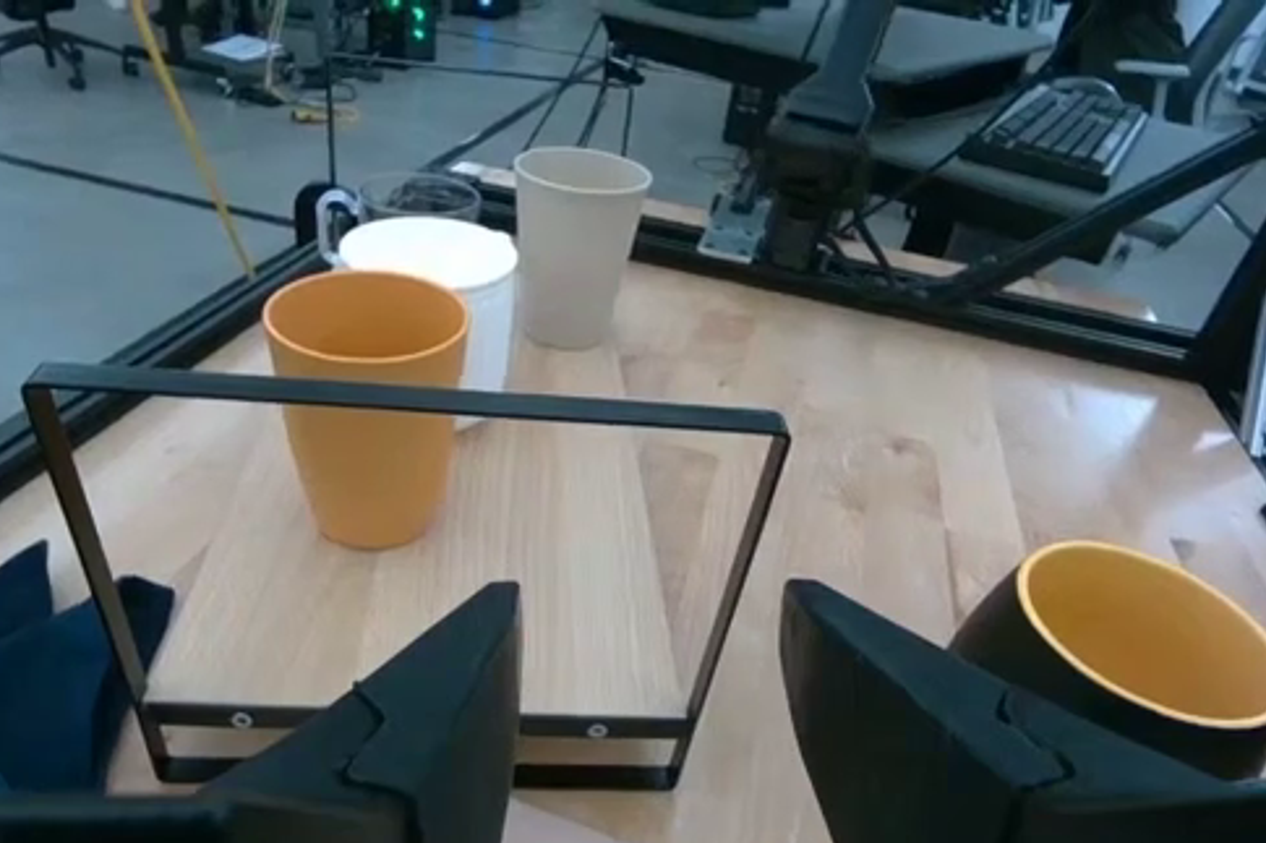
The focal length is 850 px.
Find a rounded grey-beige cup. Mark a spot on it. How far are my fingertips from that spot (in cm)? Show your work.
Where the fingertips would meet: at (656, 625), depth ~ 11.0 cm
Rounded grey-beige cup: at (580, 194), depth ~ 48.3 cm
Ahead = object depth - fingertip depth = 48.3 - 11.0 = 37.3 cm
Right of the fingertips ~ -0.8 cm
Down from the fingertips ~ -18.1 cm
Straight-line distance = sqrt(ahead**2 + right**2 + down**2) = sqrt(37.3**2 + (-0.8)**2 + (-18.1)**2) = 41.5 cm
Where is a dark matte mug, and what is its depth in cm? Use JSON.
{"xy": [1097, 627], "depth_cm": 33.9}
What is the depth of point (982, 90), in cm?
121.1
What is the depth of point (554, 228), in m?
0.50
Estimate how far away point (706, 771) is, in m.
0.36
